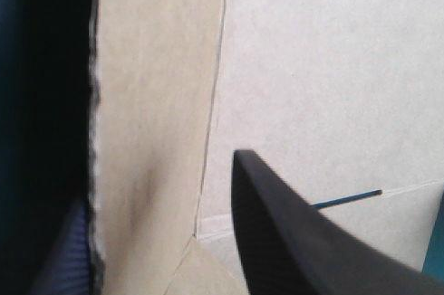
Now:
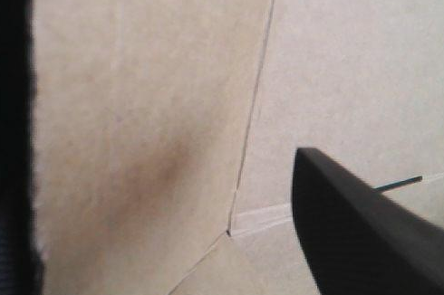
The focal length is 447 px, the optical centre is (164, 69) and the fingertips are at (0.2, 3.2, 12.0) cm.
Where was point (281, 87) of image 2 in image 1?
[236, 98]
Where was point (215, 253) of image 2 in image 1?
[189, 256]
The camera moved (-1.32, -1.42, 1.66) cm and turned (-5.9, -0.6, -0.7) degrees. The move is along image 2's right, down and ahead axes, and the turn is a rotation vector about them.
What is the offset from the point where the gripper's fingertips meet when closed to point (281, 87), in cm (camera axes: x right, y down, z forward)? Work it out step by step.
Match in image 1: (236, 98)
Lens distortion: small
Corrected for the turn = (236, 98) rotated by (5.9, 0.6, 0.7) degrees = (241, 53)
Parallax in x = 241 - 281 = -40 px
Pixels from centre = 241 - 164 = 77 px
Depth = (focal length · move right - pixels from centre · move ahead) / parallax = (447 · (-1.32) - 77 · 1.66) / (-40) = (-590.04 - 127.82) / (-40) = -717.86 / (-40) = 17.9 cm
Right of the camera = (x - centre x) · depth / focal length = (281 - 164) · 17.9 / 447 = 4.7 cm
Down from the camera = (y - centre y) · depth / focal length = (87 - 69) · 17.9 / 447 = 0.7 cm
Offset = (right, down, depth) - fingertips = (4.7, 0.7, 17.9) - (0.2, 3.2, 12.0) = (4.5, -2.5, 5.9) cm
Between the fingers? no
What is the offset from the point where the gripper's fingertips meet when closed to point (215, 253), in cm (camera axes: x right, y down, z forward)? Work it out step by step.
Match in image 1: (189, 256)
Lens distortion: small
Corrected for the turn = (189, 256) rotated by (5.9, 0.6, 0.7) degrees = (191, 204)
Parallax in y = 204 - 253 = -49 px
Pixels from centre = 204 - 69 = 135 px
Depth = (focal length · move down - pixels from centre · move ahead) / parallax = (447 · (-1.42) - 135 · 1.66) / (-49) = (-634.74 - 224.1) / (-49) = -858.84 / (-49) = 17.5 cm
Right of the camera = (x - centre x) · depth / focal length = (215 - 164) · 17.5 / 447 = 2.0 cm
Down from the camera = (y - centre y) · depth / focal length = (253 - 69) · 17.5 / 447 = 7.2 cm
Offset = (right, down, depth) - fingertips = (2.0, 7.2, 17.5) - (0.2, 3.2, 12.0) = (1.8, 4.0, 5.5) cm
Between the fingers? no
